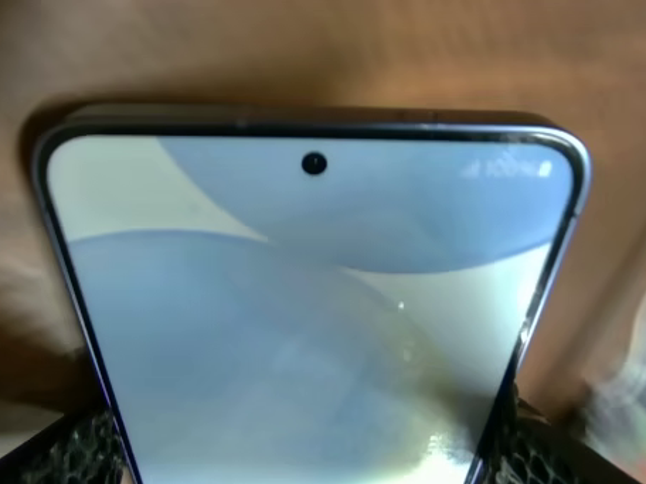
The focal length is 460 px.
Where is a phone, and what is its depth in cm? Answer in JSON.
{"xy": [308, 252], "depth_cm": 6.6}
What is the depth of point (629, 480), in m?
0.062
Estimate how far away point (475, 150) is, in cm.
6.0
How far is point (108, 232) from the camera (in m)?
0.064
